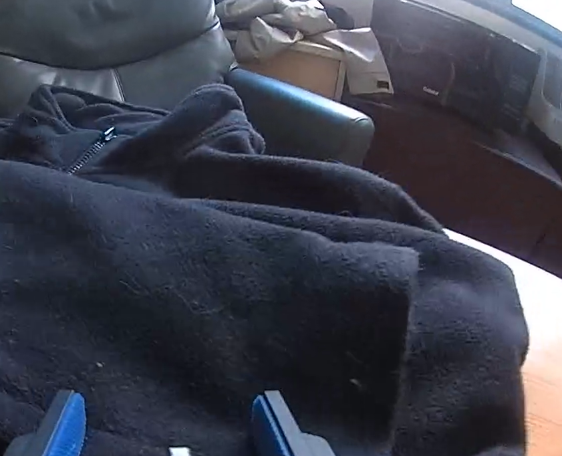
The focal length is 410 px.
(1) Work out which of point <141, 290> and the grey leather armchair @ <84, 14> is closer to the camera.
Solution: Point <141, 290> is closer to the camera.
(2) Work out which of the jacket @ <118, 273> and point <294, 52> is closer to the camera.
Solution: The jacket @ <118, 273> is closer to the camera.
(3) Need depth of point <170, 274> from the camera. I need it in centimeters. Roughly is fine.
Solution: The depth is 13 cm.
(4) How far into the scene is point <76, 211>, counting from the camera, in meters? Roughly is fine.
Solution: About 0.14 m.
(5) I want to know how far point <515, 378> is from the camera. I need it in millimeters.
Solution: Looks like 126 mm.
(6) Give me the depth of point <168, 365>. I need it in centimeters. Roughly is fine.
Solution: Estimated at 11 cm.
